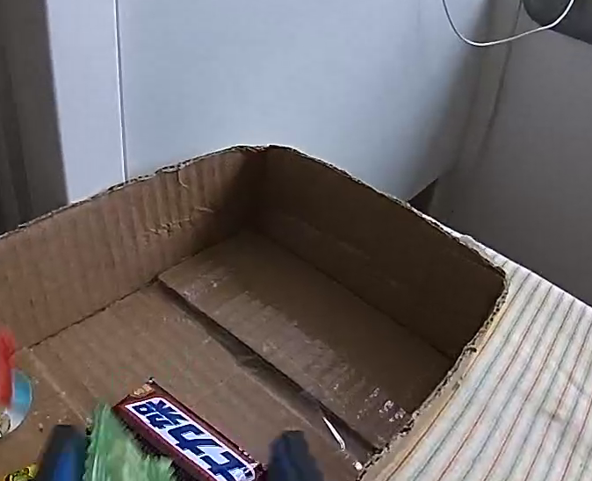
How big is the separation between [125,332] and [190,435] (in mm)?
85

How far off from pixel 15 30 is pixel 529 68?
0.665 m

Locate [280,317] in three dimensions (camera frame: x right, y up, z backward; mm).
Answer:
(-8, -39, -277)

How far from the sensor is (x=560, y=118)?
0.671 m

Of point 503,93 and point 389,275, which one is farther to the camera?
point 503,93

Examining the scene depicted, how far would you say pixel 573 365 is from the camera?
0.950ft

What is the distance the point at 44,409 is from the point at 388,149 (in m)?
0.438

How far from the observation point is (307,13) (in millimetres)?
341

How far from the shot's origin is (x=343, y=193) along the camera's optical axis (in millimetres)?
292

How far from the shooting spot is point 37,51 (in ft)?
0.643

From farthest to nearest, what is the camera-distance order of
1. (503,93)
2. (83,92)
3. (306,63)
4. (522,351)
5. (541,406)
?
1. (503,93)
2. (306,63)
3. (522,351)
4. (541,406)
5. (83,92)

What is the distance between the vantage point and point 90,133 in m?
0.229

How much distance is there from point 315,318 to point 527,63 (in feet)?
1.898

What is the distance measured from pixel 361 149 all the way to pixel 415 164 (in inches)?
6.61

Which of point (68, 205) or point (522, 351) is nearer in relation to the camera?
point (68, 205)

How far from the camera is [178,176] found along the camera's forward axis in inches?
10.95

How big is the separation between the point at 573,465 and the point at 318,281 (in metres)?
0.174

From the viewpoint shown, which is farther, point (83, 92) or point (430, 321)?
point (430, 321)

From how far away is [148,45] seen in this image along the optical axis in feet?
0.796

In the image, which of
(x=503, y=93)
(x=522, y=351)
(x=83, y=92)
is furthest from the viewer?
(x=503, y=93)

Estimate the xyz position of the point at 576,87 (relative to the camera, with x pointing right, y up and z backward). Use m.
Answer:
(0.386, 0.210, -0.640)

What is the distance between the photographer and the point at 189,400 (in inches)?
8.95

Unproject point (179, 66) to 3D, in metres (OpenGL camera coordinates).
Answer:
(-0.057, 0.092, -0.267)
